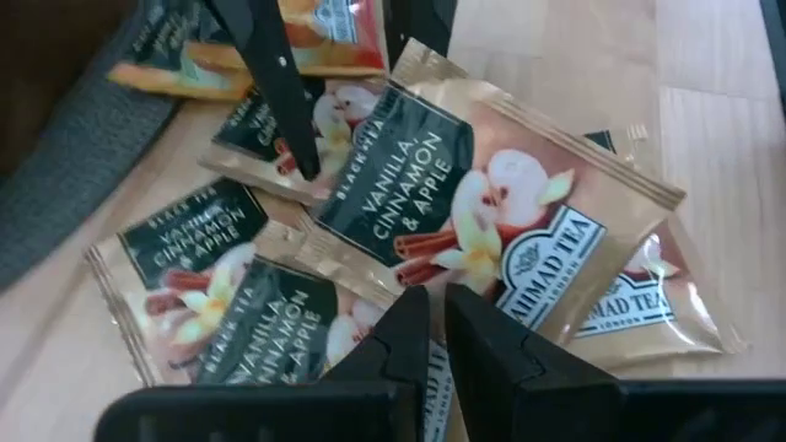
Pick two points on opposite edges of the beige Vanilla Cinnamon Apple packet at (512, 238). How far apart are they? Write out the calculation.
True size ≈ 7.4 cm
Edges: (354, 149), (604, 290)
Size in pixels = sqrt((604 - 354)^2 + (290 - 149)^2) = 287 px
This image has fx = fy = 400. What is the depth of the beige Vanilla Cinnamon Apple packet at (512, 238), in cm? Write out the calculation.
Distance from the camera = focal length * true size / size in pixels = 400 * 7.4 / 287 = 10.3 cm
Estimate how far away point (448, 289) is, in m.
0.102
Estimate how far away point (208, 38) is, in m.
0.159
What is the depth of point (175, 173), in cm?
14.7
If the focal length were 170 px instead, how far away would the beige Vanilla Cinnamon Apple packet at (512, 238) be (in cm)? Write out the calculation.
Distance from the camera = focal length * true size / size in pixels = 170 * 7.4 / 287 = 4.4 cm
